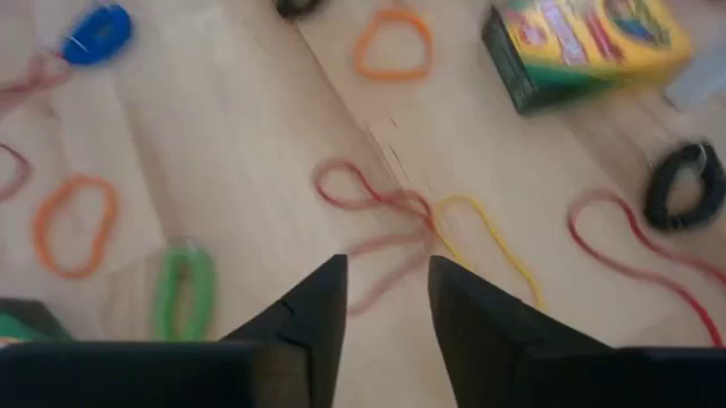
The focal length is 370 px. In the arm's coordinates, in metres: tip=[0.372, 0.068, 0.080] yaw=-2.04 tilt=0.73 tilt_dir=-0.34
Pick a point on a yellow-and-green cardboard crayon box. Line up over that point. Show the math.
Yellow-and-green cardboard crayon box: pixel (573, 47)
Where the gripper would land: (400, 303)
Error right in the image ≈ 0.107 m
Error up in the image ≈ 0.143 m
Image right, in the arm's axes = (cos(yaw), sin(yaw)) = (cos(-2.04), sin(-2.04)) = (-0.452, -0.892)
Image up, in the arm's axes = (-sin(yaw), cos(yaw)) = (0.892, -0.452)
Move = error right × image right + error up × image up = 0.107 × (-0.452, -0.892) + 0.143 × (0.892, -0.452) = (0.079, -0.160) m
Target = tip + move = (0.372, 0.068) + (0.079, -0.160) = (0.451, -0.092) m
Length of the move = √(0.079² + (-0.160)²) = 0.178 m
Already lined up (within 0.02 m)? 0.178 ≥ 0.02, so no
